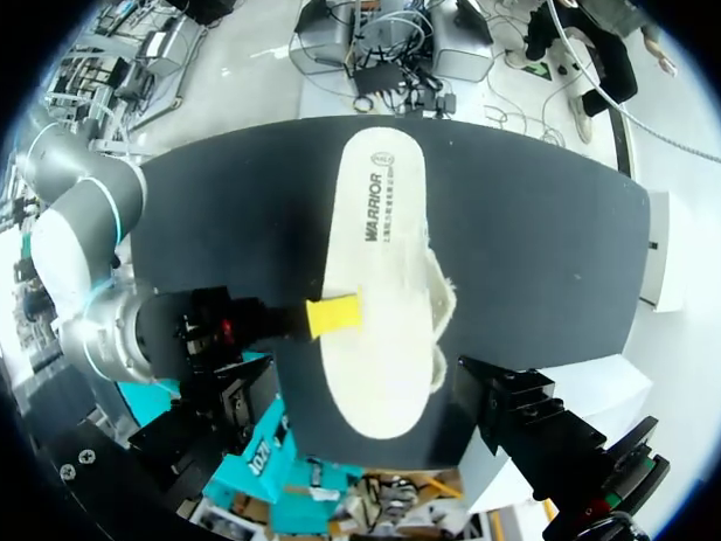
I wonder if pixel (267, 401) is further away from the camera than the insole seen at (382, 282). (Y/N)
N

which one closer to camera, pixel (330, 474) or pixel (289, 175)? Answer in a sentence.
Pixel (289, 175) is the nearer one.

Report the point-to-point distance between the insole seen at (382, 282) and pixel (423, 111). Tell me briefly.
Around 0.923 metres.

